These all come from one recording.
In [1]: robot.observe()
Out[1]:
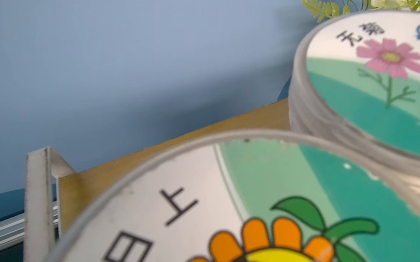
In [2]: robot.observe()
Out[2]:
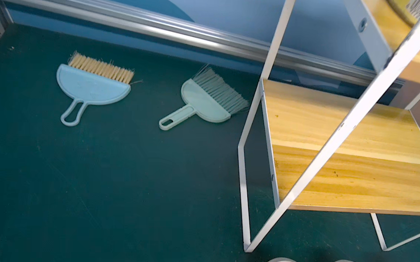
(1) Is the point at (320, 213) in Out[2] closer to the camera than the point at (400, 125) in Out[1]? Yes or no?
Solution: no
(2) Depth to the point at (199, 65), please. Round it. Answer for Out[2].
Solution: 0.61 metres
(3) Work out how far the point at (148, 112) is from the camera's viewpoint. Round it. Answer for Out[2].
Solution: 0.51 metres
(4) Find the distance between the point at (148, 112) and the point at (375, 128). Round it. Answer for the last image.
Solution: 0.40 metres
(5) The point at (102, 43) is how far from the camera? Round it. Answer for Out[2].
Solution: 0.60 metres
